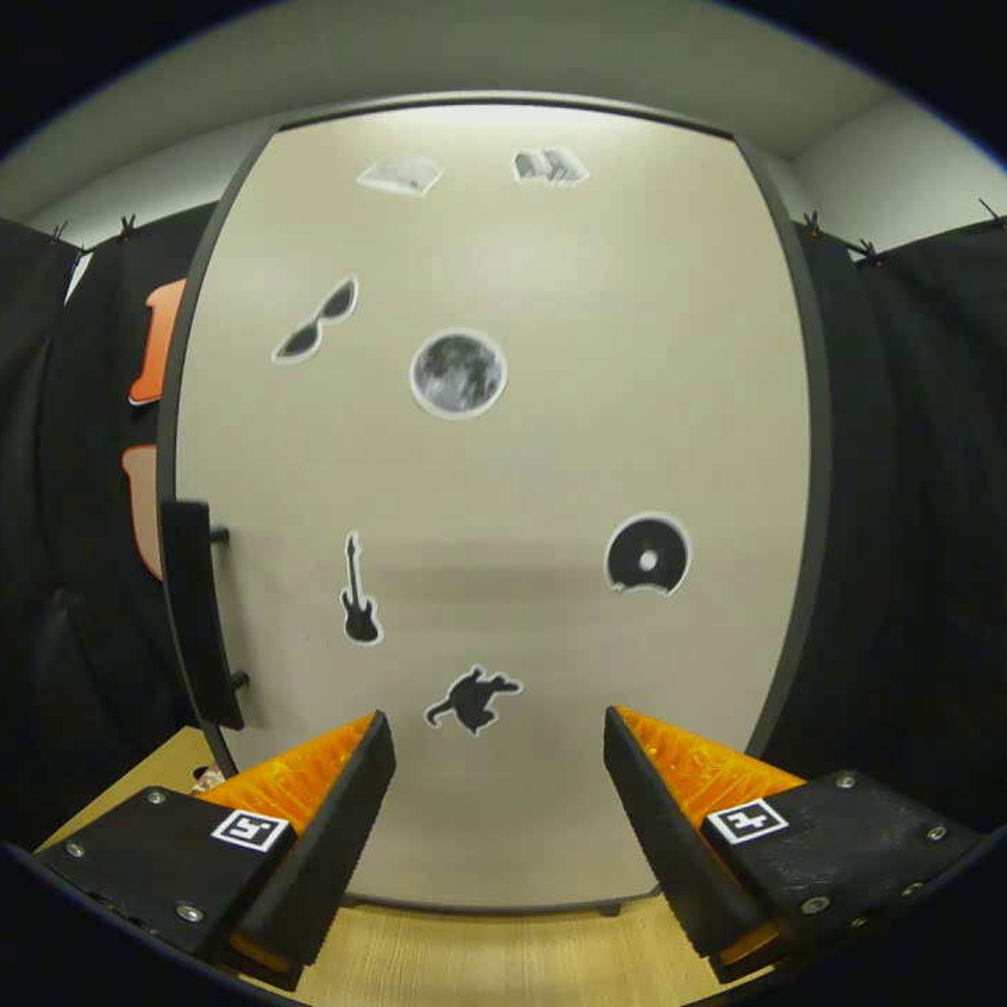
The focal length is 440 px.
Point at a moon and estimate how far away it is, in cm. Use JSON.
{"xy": [458, 374], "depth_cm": 21.8}
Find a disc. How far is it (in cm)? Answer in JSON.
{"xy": [646, 555], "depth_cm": 22.8}
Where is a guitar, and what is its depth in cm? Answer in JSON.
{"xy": [355, 595], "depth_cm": 23.1}
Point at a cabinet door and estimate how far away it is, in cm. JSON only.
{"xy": [502, 504], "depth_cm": 22.5}
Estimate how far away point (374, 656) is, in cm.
23.5
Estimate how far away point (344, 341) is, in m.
0.217
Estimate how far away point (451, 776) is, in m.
0.247
